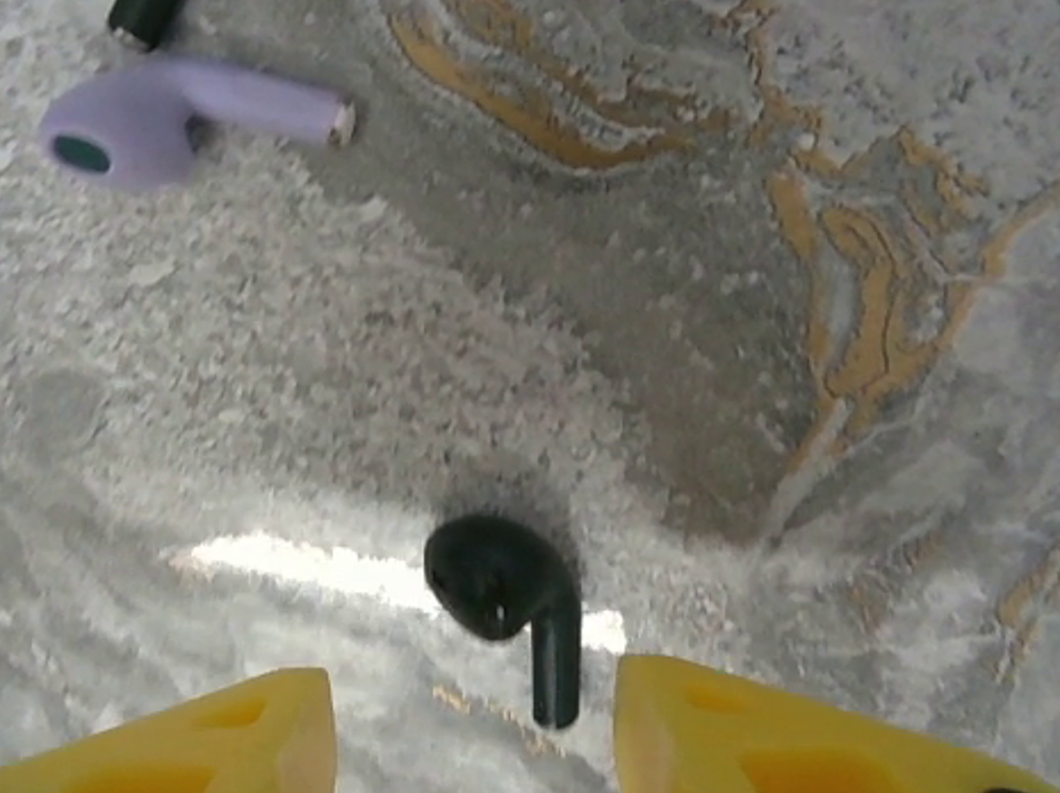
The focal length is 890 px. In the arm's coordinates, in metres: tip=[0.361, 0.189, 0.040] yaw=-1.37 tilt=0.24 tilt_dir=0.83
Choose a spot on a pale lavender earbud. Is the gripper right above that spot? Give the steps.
Pale lavender earbud: pixel (176, 121)
Spot straight below the gripper: (489, 633)
Offset right in the image ≈ -0.034 m
Offset up in the image ≈ 0.060 m
Image right, in the arm's axes = (cos(yaw), sin(yaw)) = (cos(-1.37), sin(-1.37)) = (0.199, -0.980)
Image up, in the arm's axes = (-sin(yaw), cos(yaw)) = (0.980, 0.199)
Move = offset right × image right + offset up × image up = -0.034 × (0.199, -0.980) + 0.060 × (0.980, 0.199) = (0.052, 0.045) m
Goal = tip + move = (0.361, 0.189) + (0.052, 0.045) = (0.413, 0.234) m
Length of the move = √(0.052² + 0.045²) = 0.069 m
Lined up (within 0.02 m)? 0.069 ≥ 0.02, so no
